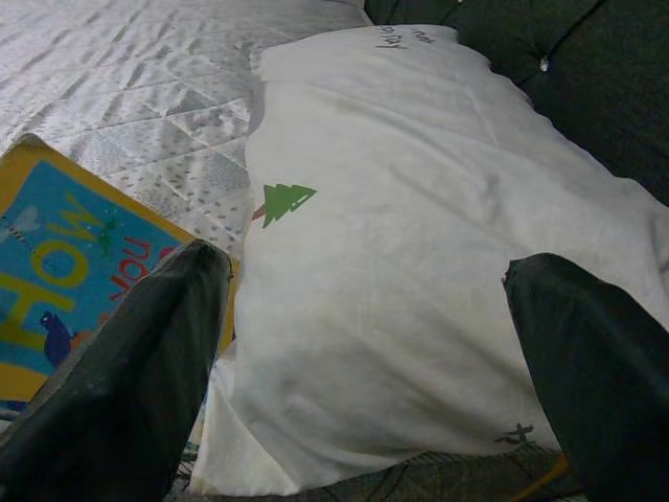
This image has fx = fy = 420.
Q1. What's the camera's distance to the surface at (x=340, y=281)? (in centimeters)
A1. 25.4 cm

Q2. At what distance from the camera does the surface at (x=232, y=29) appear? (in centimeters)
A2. 93.9 cm

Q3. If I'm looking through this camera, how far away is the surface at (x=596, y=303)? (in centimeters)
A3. 7.2 cm

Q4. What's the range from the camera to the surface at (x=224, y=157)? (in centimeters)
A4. 55.6 cm

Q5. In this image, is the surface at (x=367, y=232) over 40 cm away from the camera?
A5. No

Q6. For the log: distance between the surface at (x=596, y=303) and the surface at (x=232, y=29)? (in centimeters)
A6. 103.2 cm

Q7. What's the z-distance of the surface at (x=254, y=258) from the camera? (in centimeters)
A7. 29.5 cm

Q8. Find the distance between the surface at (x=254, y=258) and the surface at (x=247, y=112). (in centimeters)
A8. 43.2 cm

